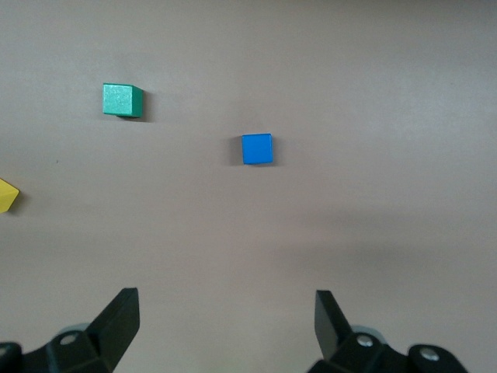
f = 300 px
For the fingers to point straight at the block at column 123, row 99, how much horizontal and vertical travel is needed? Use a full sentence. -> The planar move that aligns the end effector with the block at column 123, row 99 is 7.6 inches to the left and 6.5 inches up.
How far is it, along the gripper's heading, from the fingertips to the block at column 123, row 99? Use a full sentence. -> The forward offset of the block at column 123, row 99 from the gripper's fingertips along the gripper's pointing direction is 13.7 inches.
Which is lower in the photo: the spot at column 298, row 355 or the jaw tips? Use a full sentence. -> In the photo, the spot at column 298, row 355 appears lower than the jaw tips.
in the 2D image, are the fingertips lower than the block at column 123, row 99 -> Yes.
